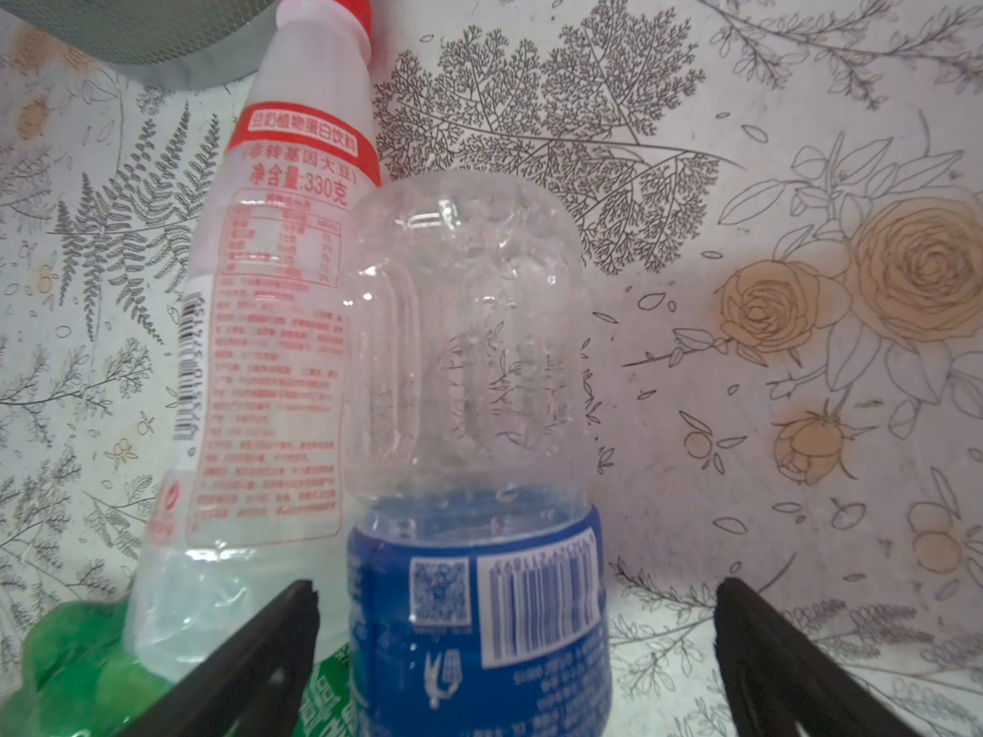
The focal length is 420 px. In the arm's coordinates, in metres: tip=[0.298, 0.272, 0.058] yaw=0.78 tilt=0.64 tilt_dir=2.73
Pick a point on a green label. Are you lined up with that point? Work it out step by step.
Green label: at (325, 711)
Where the gripper would land if it went straight down: (512, 607)
Offset right in the picture ≈ -0.056 m
Offset up in the picture ≈ -0.036 m
Picture right, in the arm's axes = (cos(yaw), sin(yaw)) = (cos(0.78), sin(0.78)) = (0.711, 0.703)
Picture up, in the arm's axes = (-sin(yaw), cos(yaw)) = (-0.703, 0.711)
Move = offset right · picture right + offset up · picture up = -0.056 · (0.711, 0.703) + (-0.036) · (-0.703, 0.711) = (-0.015, -0.065) m
Goal = tip + move = (0.298, 0.272) + (-0.015, -0.065) = (0.283, 0.207) m
Length of the move = √((-0.015)² + (-0.065)²) = 0.067 m
Lined up (within 0.02 m)? 0.067 ≥ 0.02, so no
